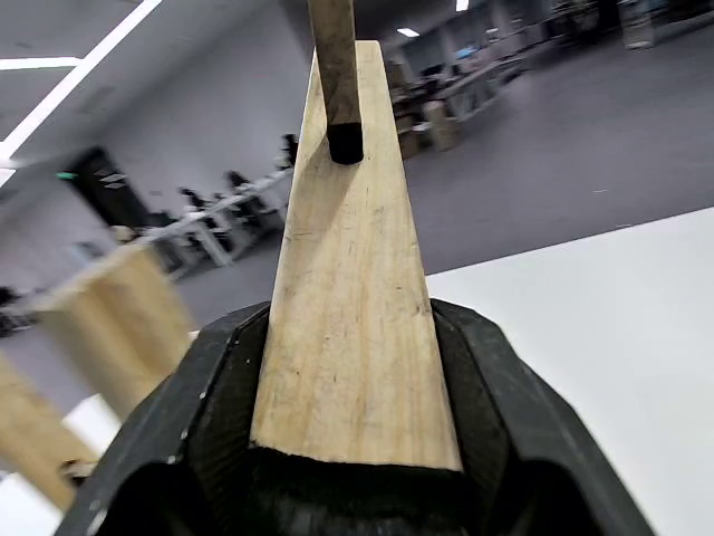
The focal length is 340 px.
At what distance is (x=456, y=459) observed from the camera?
0.064 meters

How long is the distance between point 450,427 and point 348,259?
4.8 cm

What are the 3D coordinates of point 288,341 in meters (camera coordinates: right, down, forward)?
(-0.016, 0.012, 0.080)

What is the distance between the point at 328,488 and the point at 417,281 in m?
0.050

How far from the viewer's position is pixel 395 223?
0.320 ft

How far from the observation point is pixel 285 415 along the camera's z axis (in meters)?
0.070

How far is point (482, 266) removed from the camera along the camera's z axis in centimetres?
46.4

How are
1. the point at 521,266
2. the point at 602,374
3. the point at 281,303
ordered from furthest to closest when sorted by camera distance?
the point at 521,266
the point at 602,374
the point at 281,303

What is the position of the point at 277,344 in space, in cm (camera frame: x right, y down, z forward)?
(-1.8, 1.3, 7.9)

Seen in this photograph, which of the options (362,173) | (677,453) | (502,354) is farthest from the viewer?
(677,453)

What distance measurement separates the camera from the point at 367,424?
0.222ft

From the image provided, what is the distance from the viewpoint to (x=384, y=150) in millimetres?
116

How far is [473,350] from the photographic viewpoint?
0.210ft

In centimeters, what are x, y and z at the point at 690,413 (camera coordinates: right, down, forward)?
(21.8, 8.1, 21.7)

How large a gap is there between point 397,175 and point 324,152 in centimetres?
2.8

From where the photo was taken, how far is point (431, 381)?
72 mm

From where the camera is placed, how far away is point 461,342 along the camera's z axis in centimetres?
6.8

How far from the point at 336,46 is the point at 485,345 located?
85mm

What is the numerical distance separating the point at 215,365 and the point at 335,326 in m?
0.028

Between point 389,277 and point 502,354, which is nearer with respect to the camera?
point 502,354

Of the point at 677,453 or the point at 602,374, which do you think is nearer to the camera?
the point at 677,453

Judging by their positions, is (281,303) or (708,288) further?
(708,288)
